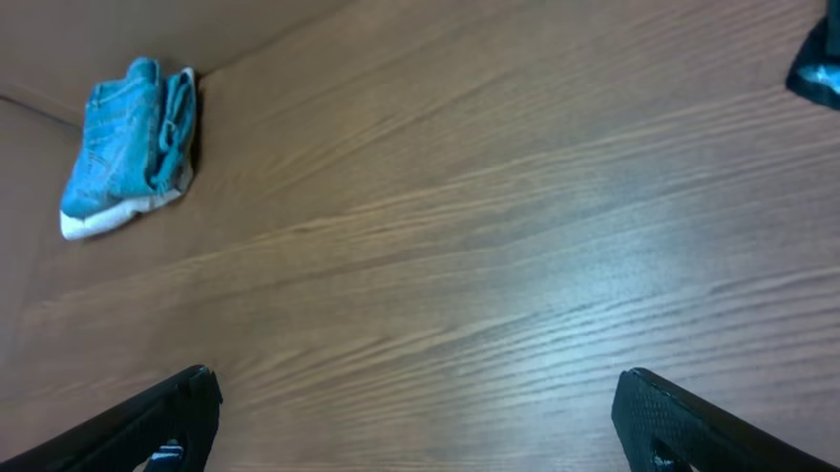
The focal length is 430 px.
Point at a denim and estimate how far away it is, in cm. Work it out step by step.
Position in the image: (141, 105)
Edges: (119, 202), (154, 62)
Size in pixels = √((154 - 119)² + (202 - 62)²) = 144 px
Physical size ≈ 24.7 cm
Depth = focal length × physical size / size in pixels = 430 × 24.7 / 144 = 73.8 cm
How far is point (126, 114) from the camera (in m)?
0.722
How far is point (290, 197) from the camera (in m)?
0.594
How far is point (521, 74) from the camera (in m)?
0.487
